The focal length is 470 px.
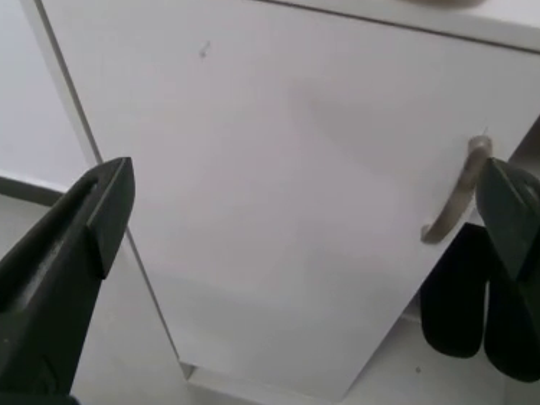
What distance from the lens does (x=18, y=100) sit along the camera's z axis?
32.73 inches

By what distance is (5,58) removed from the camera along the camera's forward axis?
75.5 cm

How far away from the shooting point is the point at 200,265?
0.487 meters

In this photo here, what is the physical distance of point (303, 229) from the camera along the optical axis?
389 mm

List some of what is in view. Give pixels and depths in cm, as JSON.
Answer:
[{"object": "metal handle", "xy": [461, 193], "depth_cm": 29.5}]

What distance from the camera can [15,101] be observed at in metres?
0.833

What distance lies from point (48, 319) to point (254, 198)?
289 millimetres

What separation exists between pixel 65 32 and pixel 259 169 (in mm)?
150

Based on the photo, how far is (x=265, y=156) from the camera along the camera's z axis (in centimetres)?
32.5

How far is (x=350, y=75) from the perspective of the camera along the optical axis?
25.5 centimetres

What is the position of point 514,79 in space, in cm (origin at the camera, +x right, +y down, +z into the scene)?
(12.4, -6.2, 23.4)

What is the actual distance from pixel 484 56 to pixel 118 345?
913 mm

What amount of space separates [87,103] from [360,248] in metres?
0.238

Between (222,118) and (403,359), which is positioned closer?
(222,118)

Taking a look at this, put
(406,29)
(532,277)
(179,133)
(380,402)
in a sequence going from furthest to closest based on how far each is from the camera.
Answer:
(380,402) → (179,133) → (406,29) → (532,277)

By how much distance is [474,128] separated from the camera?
0.867 ft

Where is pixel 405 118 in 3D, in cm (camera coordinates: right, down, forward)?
(7.8, -4.9, 27.0)

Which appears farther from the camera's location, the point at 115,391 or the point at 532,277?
the point at 115,391
